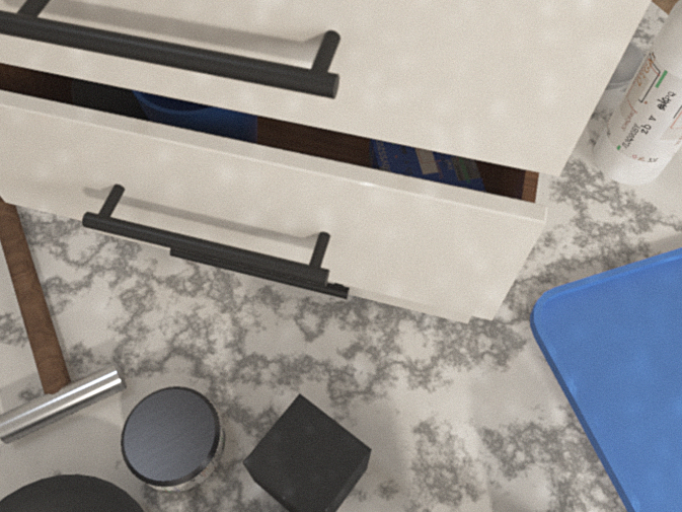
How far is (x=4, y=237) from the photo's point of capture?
0.615 m

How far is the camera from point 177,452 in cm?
49.9

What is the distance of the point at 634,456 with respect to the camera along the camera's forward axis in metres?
0.534

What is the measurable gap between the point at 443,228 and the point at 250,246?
0.149 meters

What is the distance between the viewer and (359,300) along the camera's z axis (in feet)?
2.004

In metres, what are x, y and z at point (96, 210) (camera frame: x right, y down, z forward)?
(-0.184, -0.034, 0.449)

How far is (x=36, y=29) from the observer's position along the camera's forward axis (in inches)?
10.89

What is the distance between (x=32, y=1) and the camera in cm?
28.7

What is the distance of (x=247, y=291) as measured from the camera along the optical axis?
24.19 inches

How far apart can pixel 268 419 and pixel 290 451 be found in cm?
9.6

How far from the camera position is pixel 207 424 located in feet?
1.677

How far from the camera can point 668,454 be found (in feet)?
1.758

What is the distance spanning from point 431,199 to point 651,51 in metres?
0.385

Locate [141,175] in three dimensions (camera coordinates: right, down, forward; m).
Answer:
(-0.130, -0.052, 0.390)

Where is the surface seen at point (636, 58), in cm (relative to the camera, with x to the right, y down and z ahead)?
(36.1, -24.1, 75.4)
